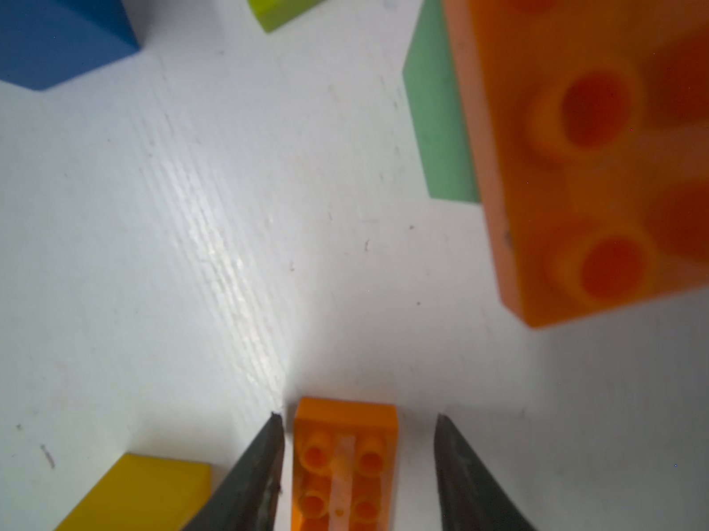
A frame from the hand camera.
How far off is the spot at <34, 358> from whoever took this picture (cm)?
9.7

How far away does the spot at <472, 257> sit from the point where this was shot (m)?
0.088

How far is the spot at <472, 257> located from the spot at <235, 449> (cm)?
10.0

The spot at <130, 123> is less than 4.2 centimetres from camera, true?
Nope.

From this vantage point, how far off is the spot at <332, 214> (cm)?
8.6

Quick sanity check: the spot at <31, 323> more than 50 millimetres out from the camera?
Yep.

